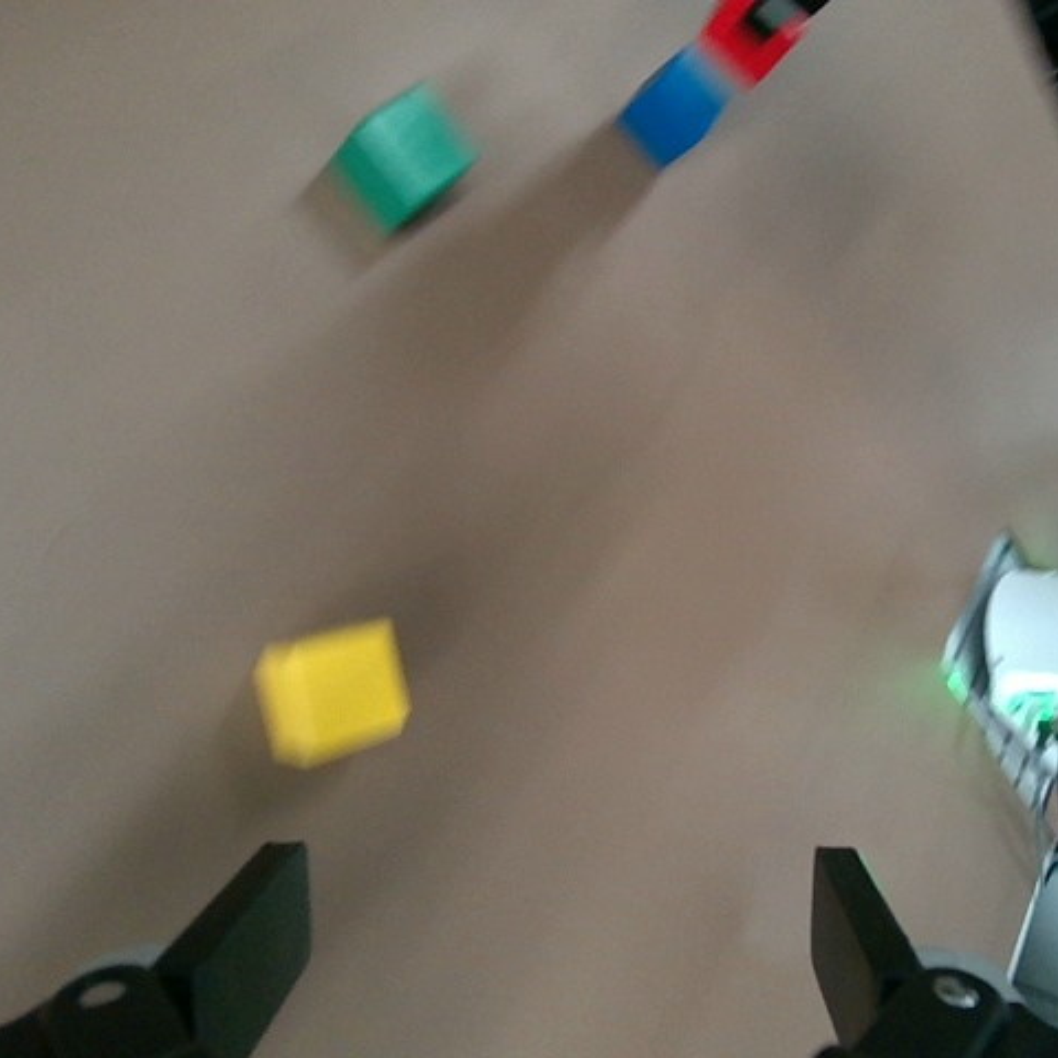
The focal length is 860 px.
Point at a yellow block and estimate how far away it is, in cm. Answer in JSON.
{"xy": [331, 691], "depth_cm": 39.9}
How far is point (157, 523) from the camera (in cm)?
40.4
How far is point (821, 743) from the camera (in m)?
0.68
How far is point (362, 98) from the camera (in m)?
0.49
